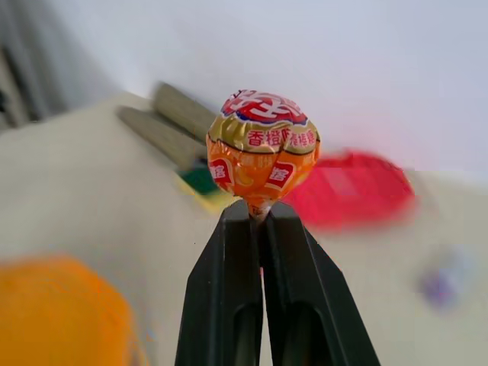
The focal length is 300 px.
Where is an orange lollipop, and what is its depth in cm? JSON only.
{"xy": [263, 152], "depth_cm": 7.4}
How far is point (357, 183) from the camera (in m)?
0.497
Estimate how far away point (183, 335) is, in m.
0.058
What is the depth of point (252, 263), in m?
0.065
